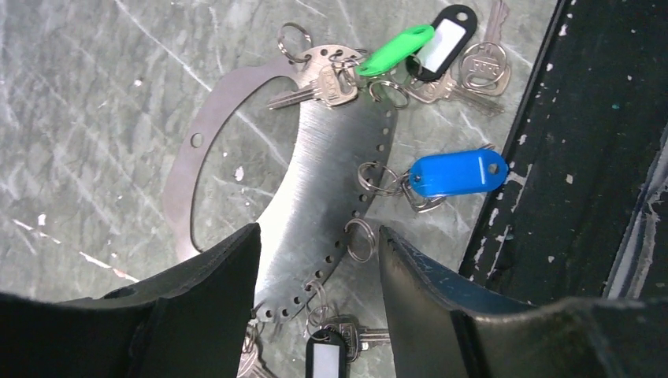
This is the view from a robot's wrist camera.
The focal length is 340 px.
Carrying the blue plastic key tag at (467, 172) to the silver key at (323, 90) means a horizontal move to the left in the frame.
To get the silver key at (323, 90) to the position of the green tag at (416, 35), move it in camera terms 49 mm right, 24 mm up and 17 mm back.
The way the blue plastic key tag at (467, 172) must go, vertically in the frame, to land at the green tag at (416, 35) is up.
